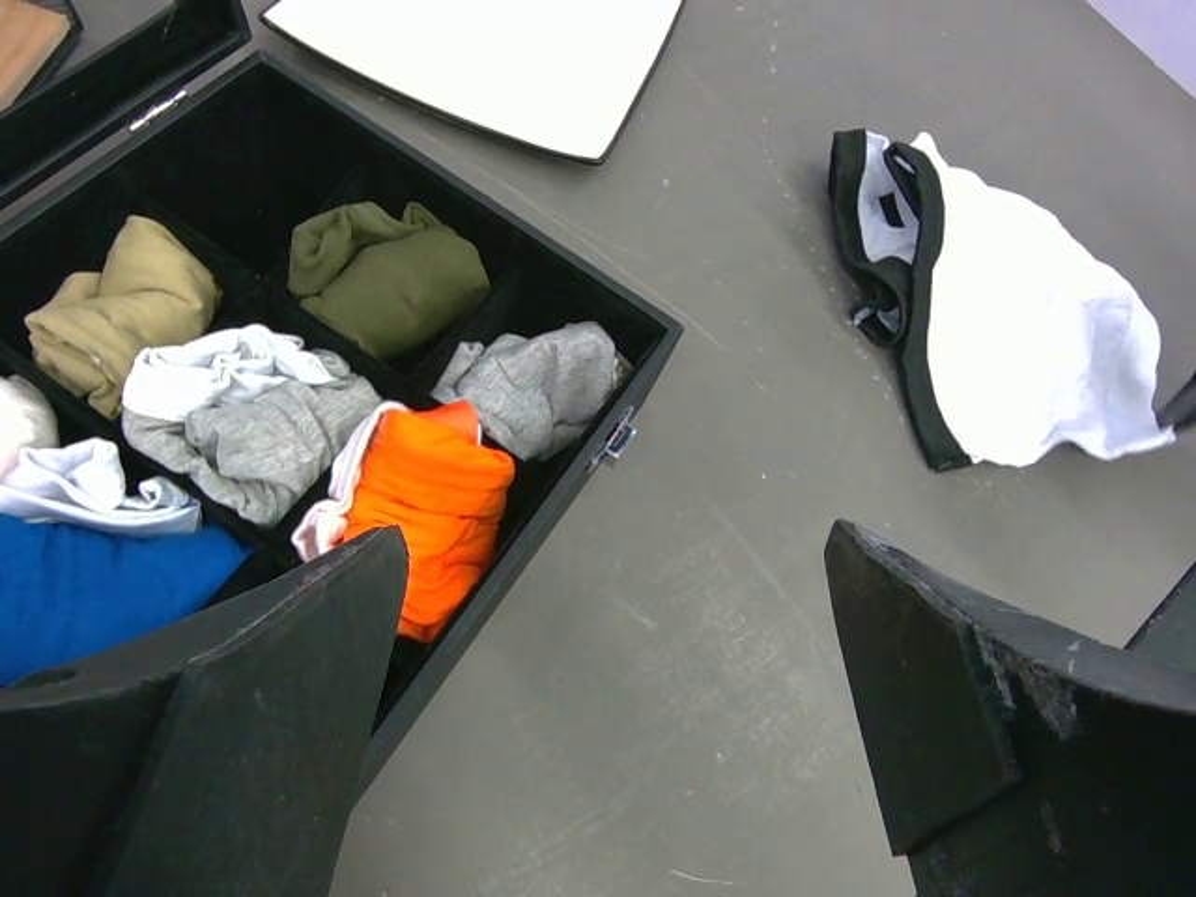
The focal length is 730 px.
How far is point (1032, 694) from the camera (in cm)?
7.4
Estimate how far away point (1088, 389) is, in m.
0.439
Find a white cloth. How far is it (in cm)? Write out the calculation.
Position in the image: (71, 484)
Edges: (96, 530), (109, 442)
Size in the image = sqrt((109 - 96)**2 + (530 - 442)**2) = 89 px
True size ~ 3.3 cm
Distance from the camera = focal length * true size / size in the image = 730 * 3.3 / 89 = 27.1 cm
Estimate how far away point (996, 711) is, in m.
0.081
